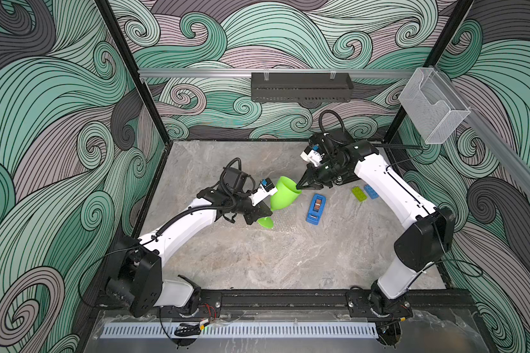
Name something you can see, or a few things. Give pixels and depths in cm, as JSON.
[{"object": "blue tape dispenser", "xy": [316, 207], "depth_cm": 93.6}, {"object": "white slotted cable duct", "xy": [292, 329], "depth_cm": 71.1}, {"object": "black base rail", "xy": [201, 300], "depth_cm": 75.0}]
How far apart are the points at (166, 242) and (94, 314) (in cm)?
55.3
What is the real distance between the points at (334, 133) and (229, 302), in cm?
63.9
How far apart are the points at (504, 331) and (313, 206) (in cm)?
63.8
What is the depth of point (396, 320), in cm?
72.0
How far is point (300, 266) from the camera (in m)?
0.83
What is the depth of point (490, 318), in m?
0.70
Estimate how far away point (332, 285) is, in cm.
79.1
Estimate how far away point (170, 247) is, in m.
0.46
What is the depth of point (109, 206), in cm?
83.4
